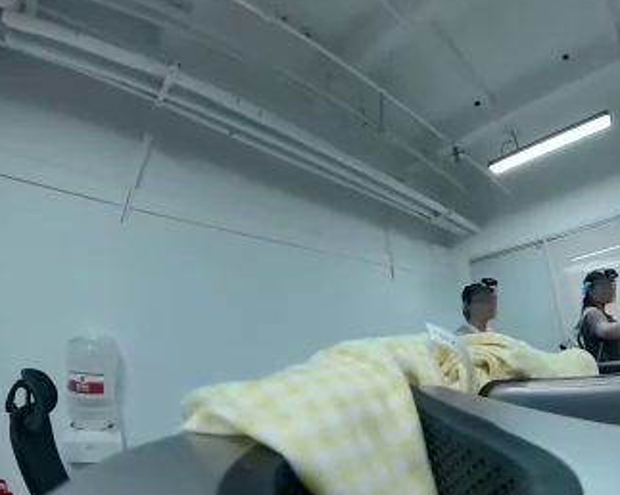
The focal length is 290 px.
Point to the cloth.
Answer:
[371, 476]

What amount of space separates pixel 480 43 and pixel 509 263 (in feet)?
7.98

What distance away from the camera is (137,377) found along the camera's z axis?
1.49 m

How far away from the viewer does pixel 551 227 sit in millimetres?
2533

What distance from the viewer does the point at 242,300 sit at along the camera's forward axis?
77.68 inches

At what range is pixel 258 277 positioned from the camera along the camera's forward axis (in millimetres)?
2084

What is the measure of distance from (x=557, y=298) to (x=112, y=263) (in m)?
3.84

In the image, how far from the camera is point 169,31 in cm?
181.0

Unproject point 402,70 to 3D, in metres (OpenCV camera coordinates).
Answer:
(0.773, -1.632, 2.304)

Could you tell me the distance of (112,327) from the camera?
1497mm

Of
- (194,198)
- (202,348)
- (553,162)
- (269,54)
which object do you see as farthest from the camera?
(553,162)

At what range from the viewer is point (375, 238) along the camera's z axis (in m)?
2.88

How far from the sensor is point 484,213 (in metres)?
3.29

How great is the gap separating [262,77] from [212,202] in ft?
4.14

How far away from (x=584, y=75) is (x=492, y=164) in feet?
4.03

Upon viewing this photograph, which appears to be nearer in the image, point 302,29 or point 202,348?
point 202,348

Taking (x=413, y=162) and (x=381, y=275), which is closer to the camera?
(x=381, y=275)

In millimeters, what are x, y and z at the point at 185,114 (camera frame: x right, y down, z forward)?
(-791, -806, 1707)
